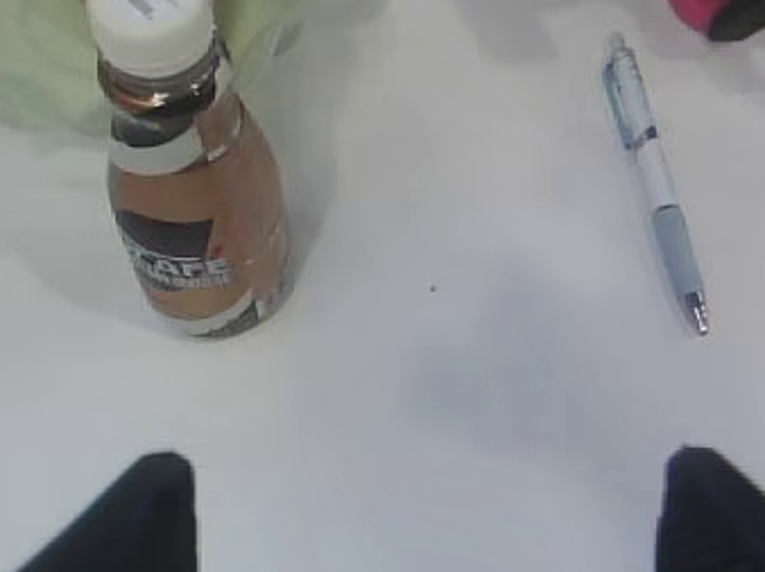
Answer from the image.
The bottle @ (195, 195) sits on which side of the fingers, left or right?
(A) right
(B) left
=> B
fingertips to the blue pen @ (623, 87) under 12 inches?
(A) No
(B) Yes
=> A
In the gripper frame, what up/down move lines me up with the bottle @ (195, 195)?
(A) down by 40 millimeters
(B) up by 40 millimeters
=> A
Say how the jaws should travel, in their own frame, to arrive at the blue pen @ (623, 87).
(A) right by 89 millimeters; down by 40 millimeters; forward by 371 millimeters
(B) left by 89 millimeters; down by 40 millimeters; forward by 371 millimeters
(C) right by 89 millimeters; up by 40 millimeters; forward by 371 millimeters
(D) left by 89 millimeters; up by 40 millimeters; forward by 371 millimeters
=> A
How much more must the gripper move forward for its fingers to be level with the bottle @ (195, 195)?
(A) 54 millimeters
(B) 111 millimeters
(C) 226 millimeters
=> C
